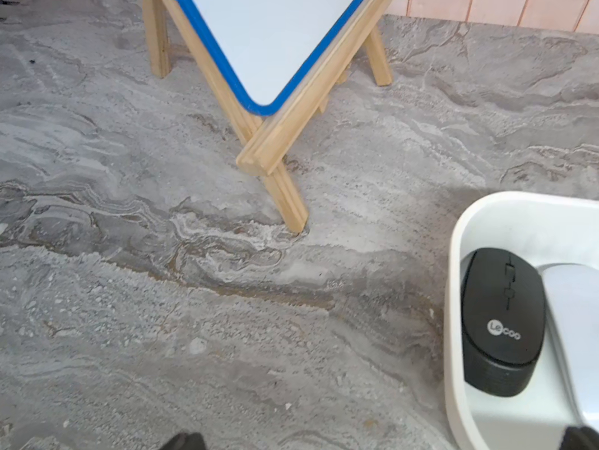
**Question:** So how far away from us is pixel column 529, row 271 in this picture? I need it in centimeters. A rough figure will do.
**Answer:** 24 cm

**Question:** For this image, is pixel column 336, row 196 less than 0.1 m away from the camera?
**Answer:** No

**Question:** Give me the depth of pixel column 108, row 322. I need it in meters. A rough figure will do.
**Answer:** 0.28 m

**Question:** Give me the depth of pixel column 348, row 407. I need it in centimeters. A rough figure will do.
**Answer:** 23 cm

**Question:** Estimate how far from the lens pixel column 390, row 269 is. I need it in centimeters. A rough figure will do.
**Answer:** 27 cm

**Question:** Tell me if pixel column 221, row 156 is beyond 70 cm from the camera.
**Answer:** No

